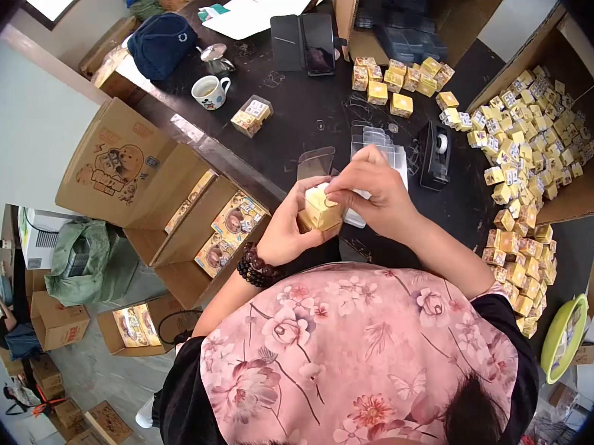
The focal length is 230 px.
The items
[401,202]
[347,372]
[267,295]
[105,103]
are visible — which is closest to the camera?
[347,372]

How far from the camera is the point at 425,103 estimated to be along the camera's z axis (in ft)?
1.581

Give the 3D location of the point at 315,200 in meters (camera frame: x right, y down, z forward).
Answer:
(0.024, -0.029, 0.301)

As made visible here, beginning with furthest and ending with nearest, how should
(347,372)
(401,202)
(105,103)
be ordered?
(105,103) → (401,202) → (347,372)

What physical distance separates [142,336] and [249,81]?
115.9cm

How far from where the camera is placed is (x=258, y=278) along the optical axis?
1.015ft

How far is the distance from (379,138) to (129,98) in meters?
1.984

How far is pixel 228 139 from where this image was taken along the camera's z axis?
51.1 centimetres

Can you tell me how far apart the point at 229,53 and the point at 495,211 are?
0.905 metres

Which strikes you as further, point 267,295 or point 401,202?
point 267,295

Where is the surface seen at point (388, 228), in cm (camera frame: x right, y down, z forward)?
(10.4, 0.7, 24.6)

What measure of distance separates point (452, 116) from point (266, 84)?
489 millimetres

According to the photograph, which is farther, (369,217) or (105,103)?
(105,103)

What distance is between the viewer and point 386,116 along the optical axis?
1.594ft

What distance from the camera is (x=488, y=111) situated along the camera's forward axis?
1.369 feet

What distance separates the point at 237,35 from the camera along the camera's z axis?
1.616 feet

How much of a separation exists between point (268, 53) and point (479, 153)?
2.192 ft

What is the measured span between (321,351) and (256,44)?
77.6cm

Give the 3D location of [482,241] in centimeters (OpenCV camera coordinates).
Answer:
(47.6, 4.5, 43.9)

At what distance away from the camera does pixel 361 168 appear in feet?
0.786

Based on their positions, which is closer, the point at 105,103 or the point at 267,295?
the point at 267,295

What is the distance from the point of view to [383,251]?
60.6 centimetres

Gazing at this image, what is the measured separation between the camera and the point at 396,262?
0.606m
